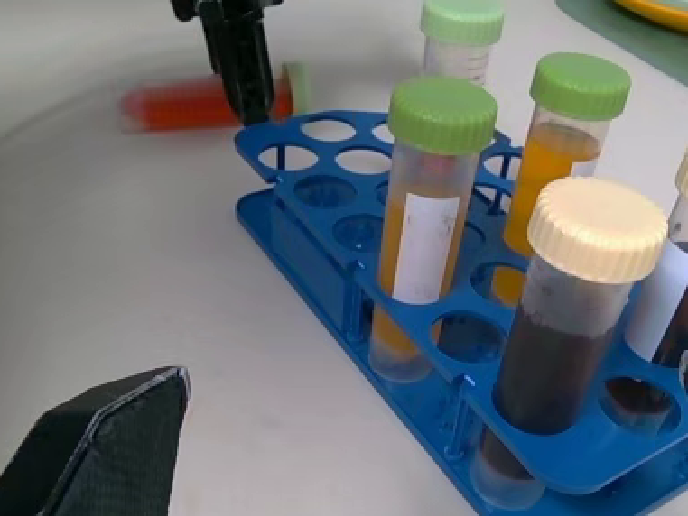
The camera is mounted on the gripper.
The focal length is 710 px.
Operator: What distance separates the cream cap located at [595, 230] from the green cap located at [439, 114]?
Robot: Roughly 0.07 m
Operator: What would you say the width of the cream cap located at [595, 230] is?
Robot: Roughly 0.03 m
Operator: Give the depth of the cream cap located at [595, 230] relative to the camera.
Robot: Roughly 0.17 m
